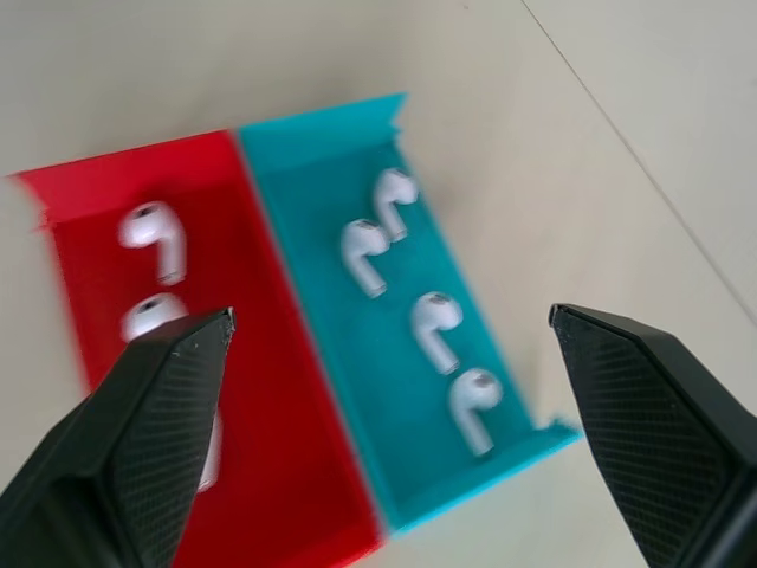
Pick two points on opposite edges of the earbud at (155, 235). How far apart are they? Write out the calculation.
True span ≈ 3.5 cm
Opposite edges: (131, 211), (185, 265)
Span in pixels = √((185 − 131)² + (265 − 211)²) = 76 px
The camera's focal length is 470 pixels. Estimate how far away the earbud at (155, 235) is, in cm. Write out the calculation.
Depth = focal length × true span ÷ span in pixels = 470 × 3.5 ÷ 76 = 21.6 cm
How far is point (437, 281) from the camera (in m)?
0.240
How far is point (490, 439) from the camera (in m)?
0.209
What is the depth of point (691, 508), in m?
0.062
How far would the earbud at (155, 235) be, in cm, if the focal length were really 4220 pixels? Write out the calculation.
Depth = focal length × true span ÷ span in pixels = 4220 × 3.5 ÷ 76 = 194.3 cm
